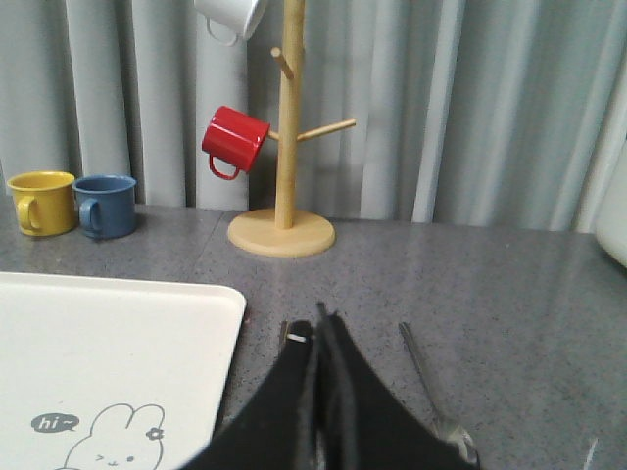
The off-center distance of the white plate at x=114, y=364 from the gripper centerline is 16.6cm left.
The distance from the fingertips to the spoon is 29.1cm.
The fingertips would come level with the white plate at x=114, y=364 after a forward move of 23.5cm.
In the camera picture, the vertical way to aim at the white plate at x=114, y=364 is down.
